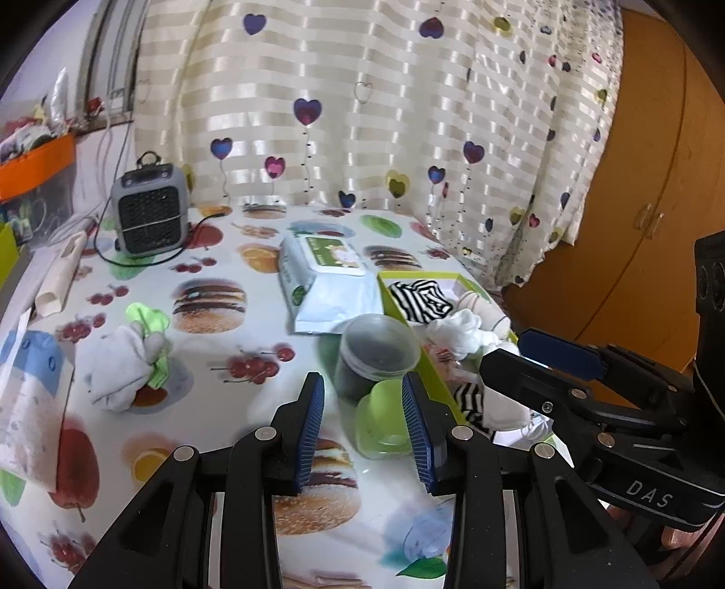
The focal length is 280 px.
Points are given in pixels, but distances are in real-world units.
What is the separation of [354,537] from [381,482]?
5.4cm

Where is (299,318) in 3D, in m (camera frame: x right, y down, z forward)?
(-0.061, 0.010, 0.270)

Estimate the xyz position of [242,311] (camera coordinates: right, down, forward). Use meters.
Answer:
(-0.139, 0.004, 0.305)

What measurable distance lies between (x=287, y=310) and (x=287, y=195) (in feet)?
1.216

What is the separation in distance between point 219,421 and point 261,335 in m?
0.109

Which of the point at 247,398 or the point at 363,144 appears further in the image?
the point at 363,144

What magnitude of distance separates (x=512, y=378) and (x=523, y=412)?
0.505 feet

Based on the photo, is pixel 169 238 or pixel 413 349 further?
pixel 169 238

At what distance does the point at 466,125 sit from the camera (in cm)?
58.6

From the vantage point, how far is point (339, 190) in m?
0.624

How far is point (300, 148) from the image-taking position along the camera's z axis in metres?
0.533

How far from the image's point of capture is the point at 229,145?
0.438 m

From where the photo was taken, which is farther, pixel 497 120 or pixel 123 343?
pixel 497 120

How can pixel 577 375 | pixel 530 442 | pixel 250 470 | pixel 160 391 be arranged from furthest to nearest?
1. pixel 530 442
2. pixel 160 391
3. pixel 577 375
4. pixel 250 470

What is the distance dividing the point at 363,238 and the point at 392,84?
0.363m

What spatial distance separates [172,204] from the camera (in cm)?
30.4

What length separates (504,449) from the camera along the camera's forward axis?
0.233 ft

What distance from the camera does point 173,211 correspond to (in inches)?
12.23

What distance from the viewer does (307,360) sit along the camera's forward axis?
0.277 metres

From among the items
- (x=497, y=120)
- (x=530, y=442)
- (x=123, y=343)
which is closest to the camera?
(x=123, y=343)

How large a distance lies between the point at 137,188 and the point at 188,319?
19.6 cm

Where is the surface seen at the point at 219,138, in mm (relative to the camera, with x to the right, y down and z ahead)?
(-279, -331, 421)

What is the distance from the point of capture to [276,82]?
403 mm
